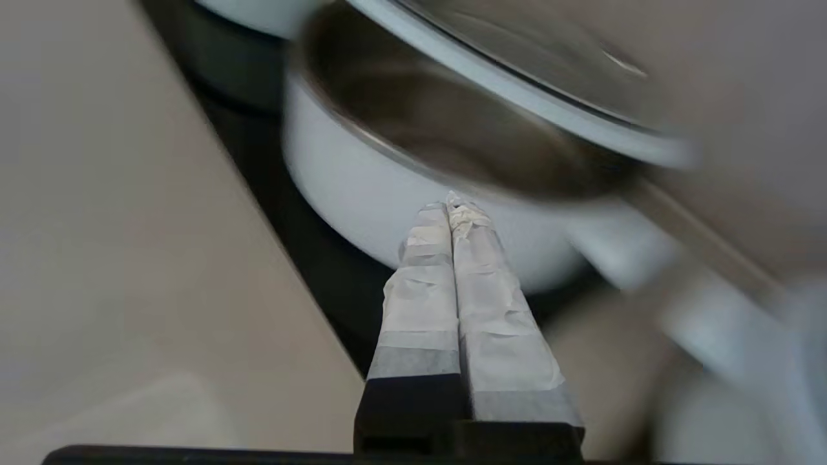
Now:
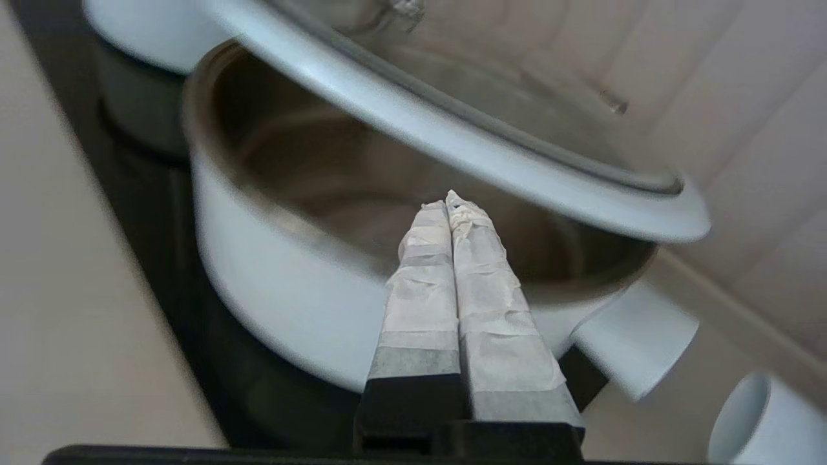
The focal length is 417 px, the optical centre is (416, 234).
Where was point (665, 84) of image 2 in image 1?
[678, 43]
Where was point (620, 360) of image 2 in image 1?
[603, 249]
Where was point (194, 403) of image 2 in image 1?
[293, 269]
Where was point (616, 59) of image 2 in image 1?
[636, 19]
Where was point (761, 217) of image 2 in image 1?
[751, 163]
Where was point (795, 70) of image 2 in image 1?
[791, 30]
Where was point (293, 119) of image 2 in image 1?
[352, 69]
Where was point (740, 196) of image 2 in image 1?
[735, 143]
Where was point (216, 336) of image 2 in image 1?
[304, 228]
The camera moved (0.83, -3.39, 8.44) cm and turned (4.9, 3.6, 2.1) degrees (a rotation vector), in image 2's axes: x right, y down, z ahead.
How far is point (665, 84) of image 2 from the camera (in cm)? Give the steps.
Same point in image 1: (678, 43)
Lens distortion: small
Without the rotation = (678, 43) rotated by (-4.9, -3.6, -2.1) degrees = (629, 82)
Parallax in x = 629 - 665 = -36 px
Pixels from centre = 629 - 416 = 213 px
Depth = (focal length × move right - pixels from centre × move ahead) / parallax = (417 × 0.83 - 213 × 8.44) / (-36) = (346.11 - 1797.72) / (-36) = -1451.61 / (-36) = 40.3 cm
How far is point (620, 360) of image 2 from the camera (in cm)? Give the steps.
Same point in image 1: (603, 249)
Lens distortion: small
Without the rotation = (603, 249) rotated by (-4.9, -3.6, -2.1) degrees = (574, 278)
Parallax in y = 278 - 360 = -82 px
Pixels from centre = 278 - 234 = 44 px
Depth = (focal length × move down - pixels from centre × move ahead) / parallax = (417 × (-3.39) - 44 × 8.44) / (-82) = (-1413.63 - 371.36) / (-82) = -1784.99 / (-82) = 21.8 cm
